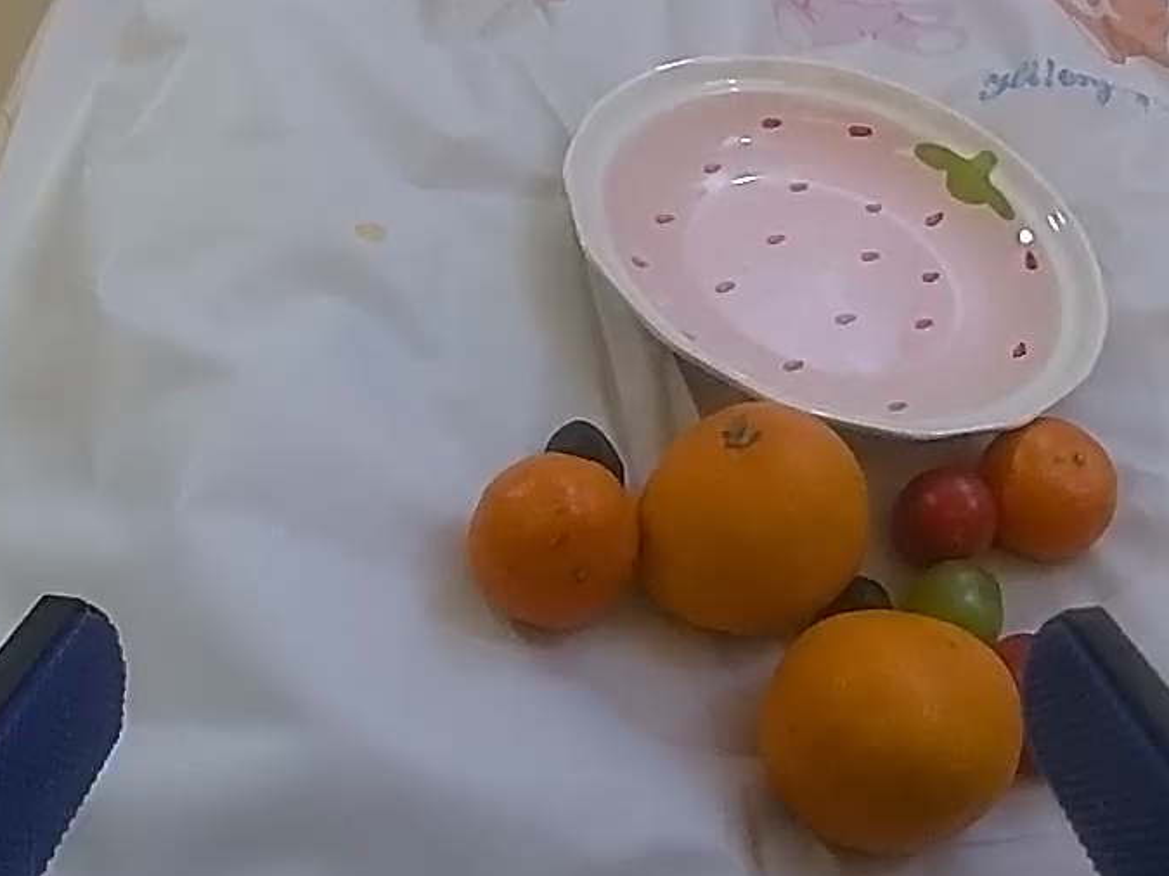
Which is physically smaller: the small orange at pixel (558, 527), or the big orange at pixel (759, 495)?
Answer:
small orange
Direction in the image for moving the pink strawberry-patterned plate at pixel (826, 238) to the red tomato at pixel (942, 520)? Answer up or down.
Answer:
down
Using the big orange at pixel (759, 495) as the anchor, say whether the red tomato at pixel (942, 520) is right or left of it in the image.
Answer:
right
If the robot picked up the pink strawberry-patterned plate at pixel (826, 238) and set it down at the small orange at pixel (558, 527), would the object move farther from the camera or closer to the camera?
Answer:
closer
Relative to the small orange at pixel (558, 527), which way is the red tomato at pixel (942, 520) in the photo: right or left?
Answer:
right
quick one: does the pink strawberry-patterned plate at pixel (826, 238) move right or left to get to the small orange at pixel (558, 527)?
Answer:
left
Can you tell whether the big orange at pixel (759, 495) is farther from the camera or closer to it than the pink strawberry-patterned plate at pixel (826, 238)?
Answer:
closer
